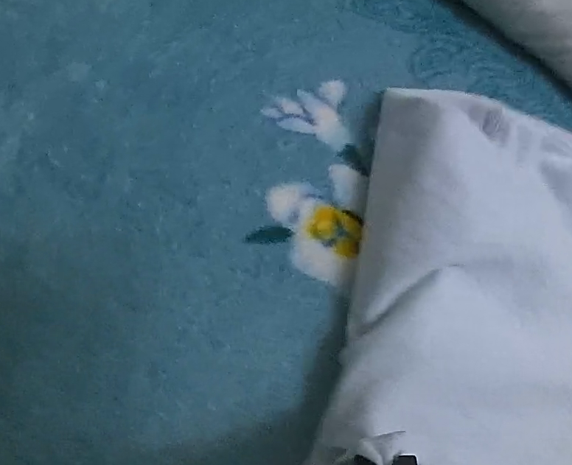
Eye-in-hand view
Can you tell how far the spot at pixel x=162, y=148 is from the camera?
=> 14.8 centimeters
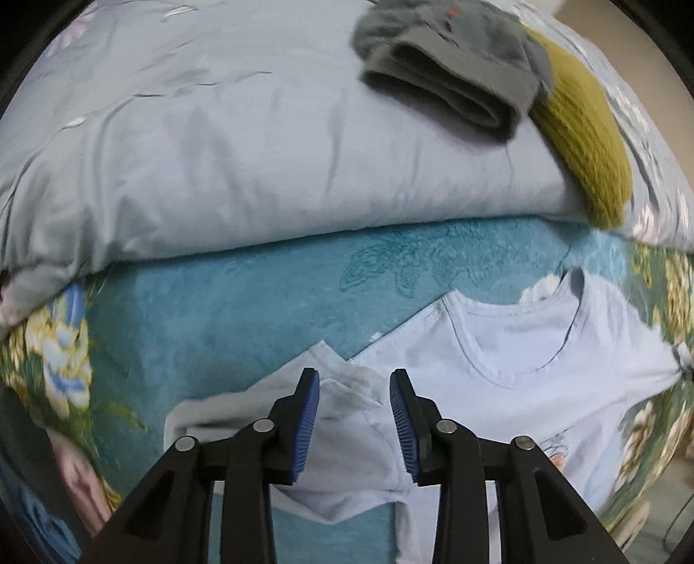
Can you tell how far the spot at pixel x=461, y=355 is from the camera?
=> 18.2 centimeters
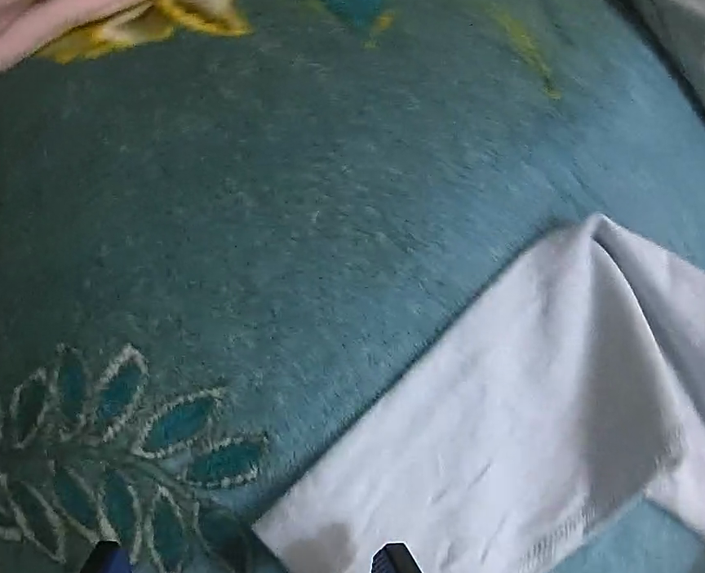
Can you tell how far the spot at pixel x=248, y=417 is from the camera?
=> 12.8 centimeters
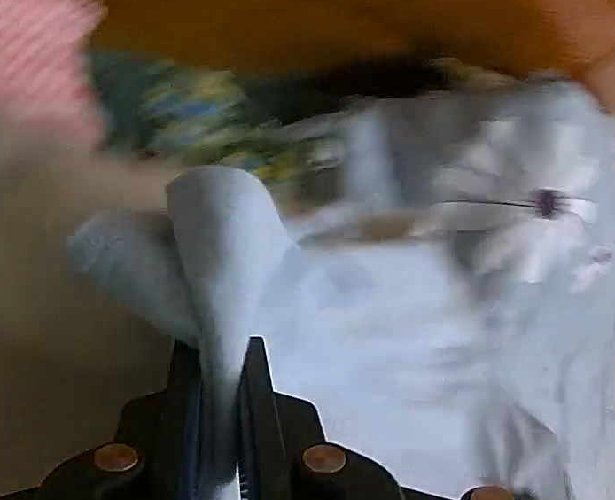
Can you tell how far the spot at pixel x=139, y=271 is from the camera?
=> 12.3 centimeters
